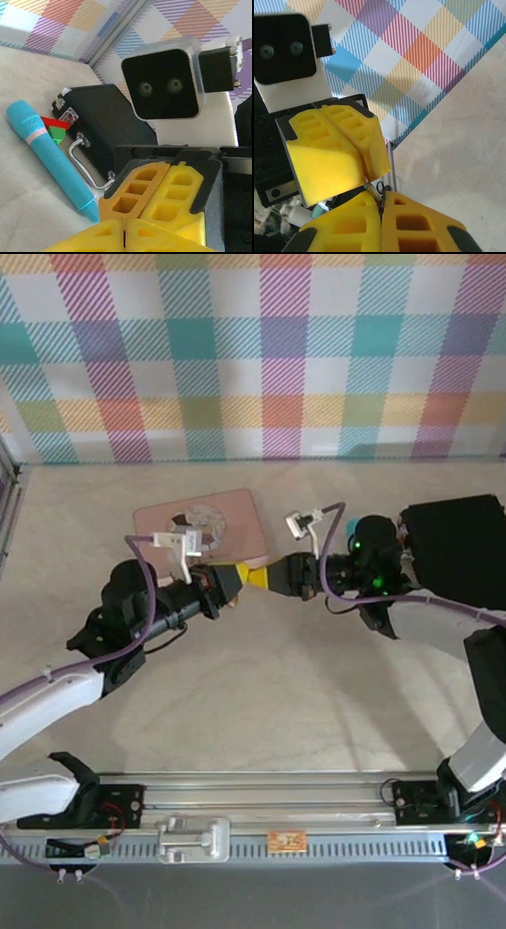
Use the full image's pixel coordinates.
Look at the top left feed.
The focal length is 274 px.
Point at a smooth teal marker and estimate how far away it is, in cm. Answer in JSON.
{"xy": [50, 158], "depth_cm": 42.7}
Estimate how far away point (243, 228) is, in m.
0.151
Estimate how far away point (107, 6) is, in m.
0.747
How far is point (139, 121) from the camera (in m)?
0.653
